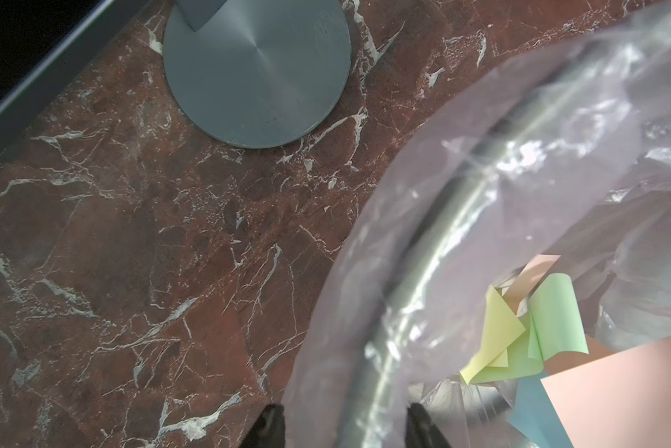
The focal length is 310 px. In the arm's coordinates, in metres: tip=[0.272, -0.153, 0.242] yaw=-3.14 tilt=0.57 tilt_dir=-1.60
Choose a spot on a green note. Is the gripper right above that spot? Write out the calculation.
Green note: at (553, 306)
Spot straight below the gripper: (342, 416)
Offset right in the picture ≈ 0.151 m
Offset up in the picture ≈ 0.019 m
Picture right, in the arm's axes = (cos(yaw), sin(yaw)) = (cos(-3.14), sin(-3.14)) = (-1.000, -0.002)
Picture up, in the arm's axes = (-sin(yaw), cos(yaw)) = (0.002, -1.000)
Move = offset right × picture right + offset up × picture up = 0.151 × (-1.000, -0.002) + 0.019 × (0.002, -1.000) = (-0.151, -0.019) m
New position = tip + move = (0.272, -0.153) + (-0.151, -0.019) = (0.121, -0.172) m
Distance to move = √((-0.151)² + (-0.019)²) = 0.152 m
Lined up (within 0.02 m)? 0.152 ≥ 0.02, so no
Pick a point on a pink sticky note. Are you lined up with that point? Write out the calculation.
Pink sticky note: at (639, 413)
Spot straight below the gripper: (342, 416)
Offset right in the picture ≈ 0.166 m
Offset up in the picture ≈ -0.031 m
Picture right, in the arm's axes = (cos(yaw), sin(yaw)) = (cos(-3.14), sin(-3.14)) = (-1.000, -0.002)
Picture up, in the arm's axes = (-sin(yaw), cos(yaw)) = (0.002, -1.000)
Move = offset right × picture right + offset up × picture up = 0.166 × (-1.000, -0.002) + (-0.031) × (0.002, -1.000) = (-0.166, 0.031) m
New position = tip + move = (0.272, -0.153) + (-0.166, 0.031) = (0.106, -0.122) m
Distance to move = √((-0.166)² + 0.031²) = 0.169 m
Lined up (within 0.02 m)? 0.169 ≥ 0.02, so no
